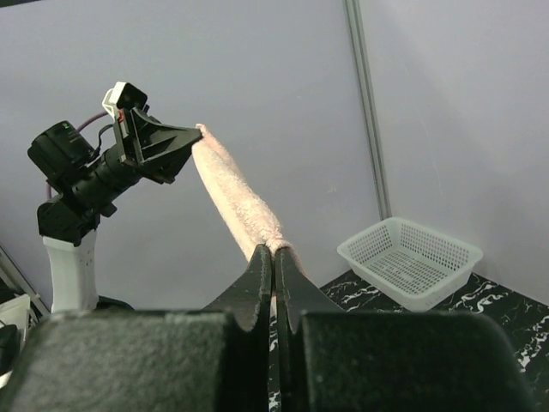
The distance between the lens and pixel x=470, y=120 is 766 mm.
Along the camera's viewing axis, pixel x=51, y=27 is 667 mm out.
In the real scene, pixel x=178, y=42 and pixel x=477, y=146 are separated by 735 mm, point to point.
Along the camera's viewing axis, pixel x=527, y=281 is 819 mm out.
Along the camera's viewing axis, pixel x=477, y=146 is 779 mm out.
In this photo, of pixel x=354, y=196 and pixel x=178, y=42, the more distant one is pixel x=354, y=196.
Seen from the camera, pixel x=383, y=224 lies at a depth of 1133 mm.
